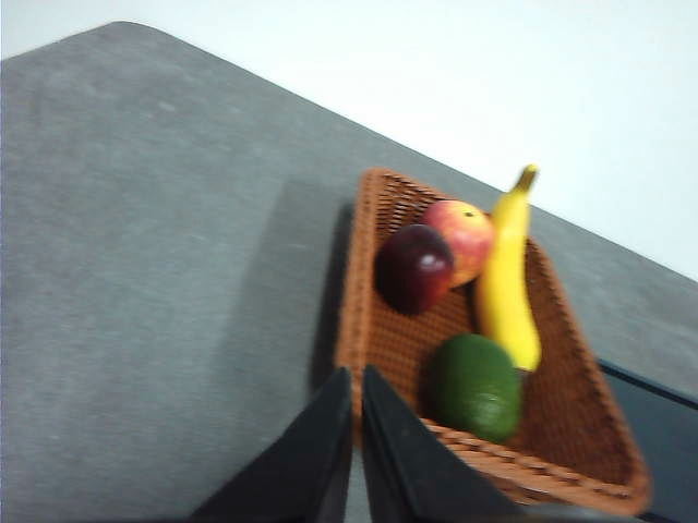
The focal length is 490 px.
[INFO] can see the red apple: YES
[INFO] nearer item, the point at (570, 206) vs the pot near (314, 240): no pot visible
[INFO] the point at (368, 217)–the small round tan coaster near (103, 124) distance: not in this picture
[INFO] distance camera to the yellow banana: 40cm
[INFO] pixel of the grey tabletop: (153, 272)
